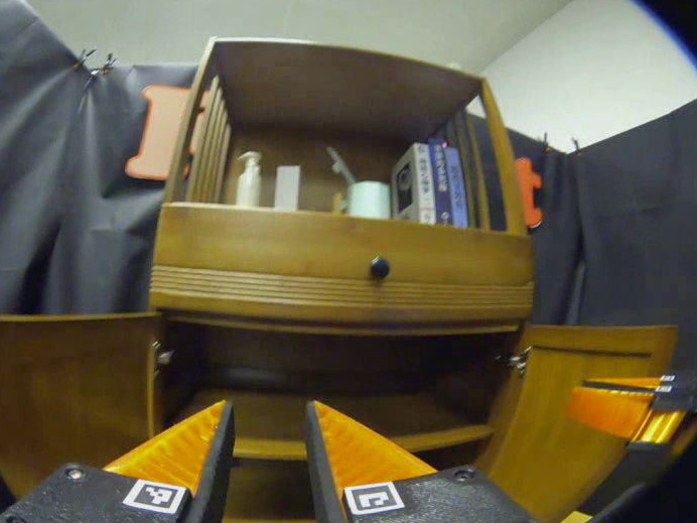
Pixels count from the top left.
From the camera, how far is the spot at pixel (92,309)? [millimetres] approximately 532 millimetres
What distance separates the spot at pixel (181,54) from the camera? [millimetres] approximately 1162 millimetres
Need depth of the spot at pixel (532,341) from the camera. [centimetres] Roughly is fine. approximately 38 centimetres
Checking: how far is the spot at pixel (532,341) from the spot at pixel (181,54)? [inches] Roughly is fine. approximately 73 inches
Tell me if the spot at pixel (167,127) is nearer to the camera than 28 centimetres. no
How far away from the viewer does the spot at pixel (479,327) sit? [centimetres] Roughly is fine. approximately 39 centimetres
